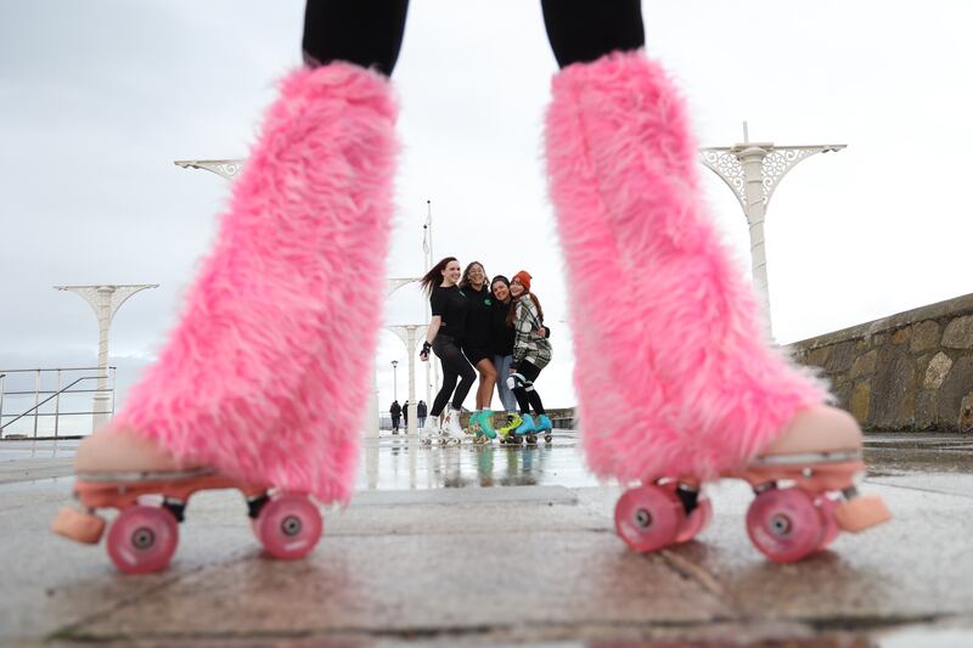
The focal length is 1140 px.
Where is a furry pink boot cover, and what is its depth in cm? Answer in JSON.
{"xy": [287, 297], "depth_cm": 97.5}
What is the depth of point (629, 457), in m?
1.002
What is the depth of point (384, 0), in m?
1.036
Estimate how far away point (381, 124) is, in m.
1.032
